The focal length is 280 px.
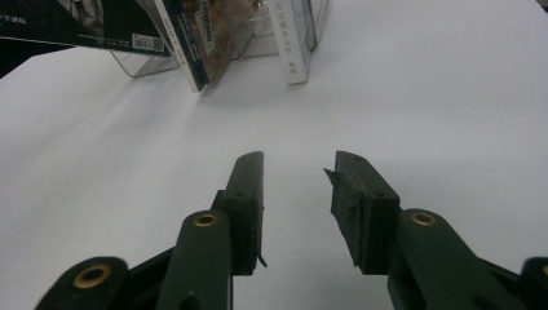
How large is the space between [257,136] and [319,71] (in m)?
0.09

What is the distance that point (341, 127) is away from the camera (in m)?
0.19

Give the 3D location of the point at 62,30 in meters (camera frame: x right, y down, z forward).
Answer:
(-0.175, -0.104, 0.231)

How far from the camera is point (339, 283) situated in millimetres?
128

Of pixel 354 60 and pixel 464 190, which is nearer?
pixel 464 190

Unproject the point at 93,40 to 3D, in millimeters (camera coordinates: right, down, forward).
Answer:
(-161, -103, 249)

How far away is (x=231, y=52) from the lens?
0.30 metres

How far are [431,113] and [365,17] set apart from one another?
15.7 cm

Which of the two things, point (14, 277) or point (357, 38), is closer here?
point (14, 277)

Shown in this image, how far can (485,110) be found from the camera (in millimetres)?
168

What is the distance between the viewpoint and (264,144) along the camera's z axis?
0.20 metres

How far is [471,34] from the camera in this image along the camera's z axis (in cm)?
22.0

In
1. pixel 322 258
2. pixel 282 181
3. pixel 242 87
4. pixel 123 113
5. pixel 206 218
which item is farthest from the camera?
pixel 123 113

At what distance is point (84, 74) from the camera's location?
0.42 meters

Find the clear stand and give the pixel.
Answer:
[145, 63]

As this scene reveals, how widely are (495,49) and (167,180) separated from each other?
0.838 feet

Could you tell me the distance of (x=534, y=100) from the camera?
0.16m

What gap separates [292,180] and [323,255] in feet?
0.17
